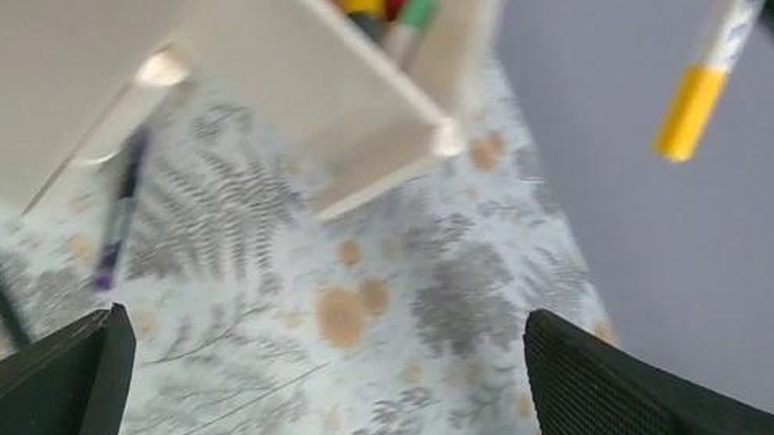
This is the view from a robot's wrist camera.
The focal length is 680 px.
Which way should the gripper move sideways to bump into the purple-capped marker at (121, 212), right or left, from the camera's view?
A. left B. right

A.

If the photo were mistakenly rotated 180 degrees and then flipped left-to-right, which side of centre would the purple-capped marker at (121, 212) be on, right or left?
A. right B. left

B.

